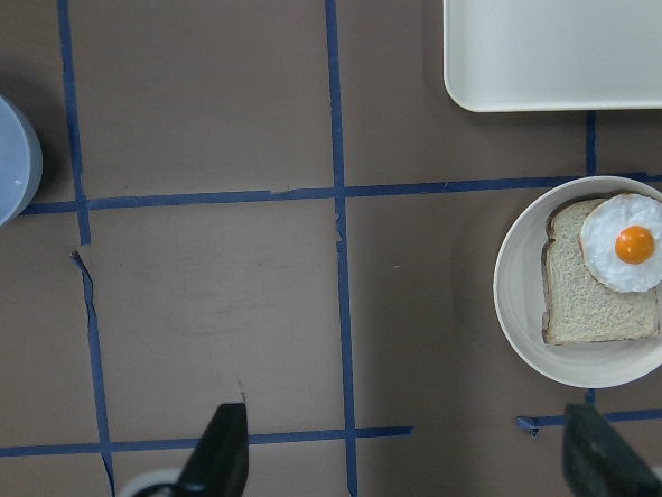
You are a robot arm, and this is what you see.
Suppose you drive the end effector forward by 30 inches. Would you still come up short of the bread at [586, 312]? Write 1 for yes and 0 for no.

0

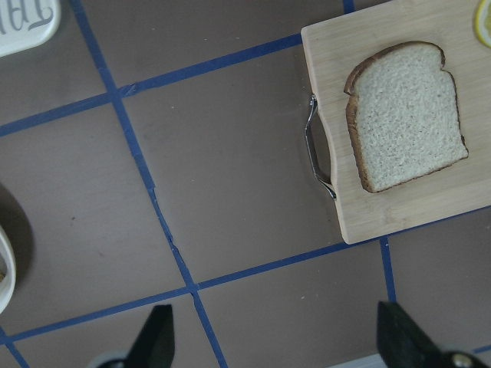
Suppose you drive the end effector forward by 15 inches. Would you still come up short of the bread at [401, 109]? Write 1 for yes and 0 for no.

0

